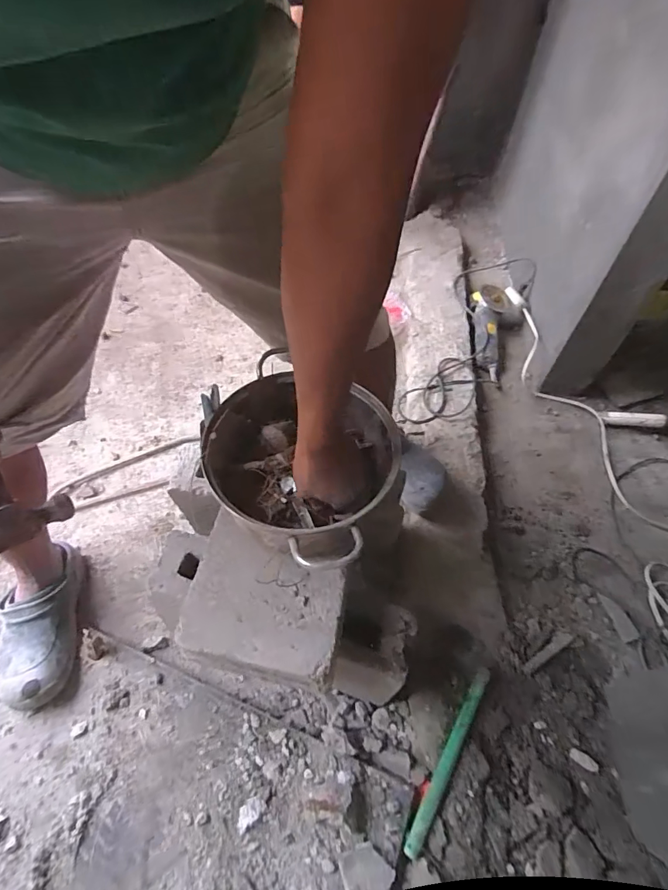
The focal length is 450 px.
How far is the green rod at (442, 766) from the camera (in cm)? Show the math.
Edges: (484, 668), (408, 858)
True size ≈ 30.2 cm
Apparent size = √((484 − 408)² + (858 − 668)²) = 205 px
Distance from the camera = focal length × true size ÷ apparent size = 450 × 30.2 ÷ 205 = 66.3 cm
